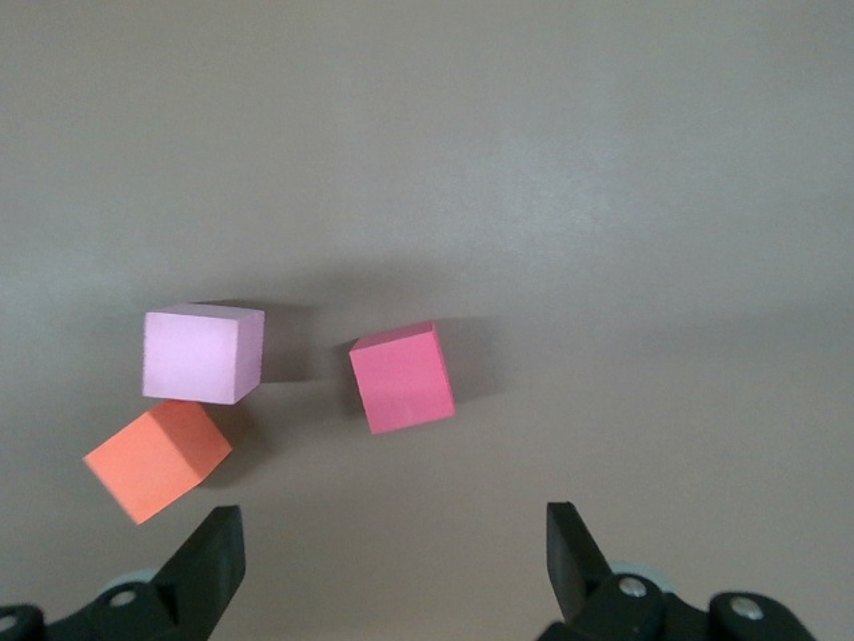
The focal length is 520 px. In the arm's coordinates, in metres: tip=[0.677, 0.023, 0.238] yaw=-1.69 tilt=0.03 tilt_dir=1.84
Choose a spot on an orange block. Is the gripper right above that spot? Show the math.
Orange block: at (174, 446)
Going straight down, the gripper lands at: (419, 375)
Offset right in the image ~ -0.171 m
Offset up in the image ~ -0.049 m
Image right, in the arm's axes = (cos(yaw), sin(yaw)) = (cos(-1.69), sin(-1.69)) = (-0.119, -0.993)
Image up, in the arm's axes = (-sin(yaw), cos(yaw)) = (0.993, -0.119)
Move = offset right * image right + offset up * image up = -0.171 * (-0.119, -0.993) + (-0.049) * (0.993, -0.119) = (-0.028, 0.176) m
Goal = tip + move = (0.677, 0.023) + (-0.028, 0.176) = (0.649, 0.199) m
Length of the move = sqrt((-0.028)**2 + 0.176**2) = 0.178 m
Lined up (within 0.02 m)? 0.178 >= 0.02, so no
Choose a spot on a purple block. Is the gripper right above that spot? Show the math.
Purple block: at (203, 347)
Going straight down, the gripper lands at: (419, 375)
Offset right in the image ~ -0.146 m
Offset up in the image ~ 0.021 m
Image right, in the arm's axes = (cos(yaw), sin(yaw)) = (cos(-1.69), sin(-1.69)) = (-0.119, -0.993)
Image up, in the arm's axes = (-sin(yaw), cos(yaw)) = (0.993, -0.119)
Move = offset right * image right + offset up * image up = -0.146 * (-0.119, -0.993) + 0.021 * (0.993, -0.119) = (0.038, 0.142) m
Goal = tip + move = (0.677, 0.023) + (0.038, 0.142) = (0.715, 0.165) m
Length of the move = sqrt(0.038**2 + 0.142**2) = 0.147 m
Lined up (within 0.02 m)? 0.147 >= 0.02, so no
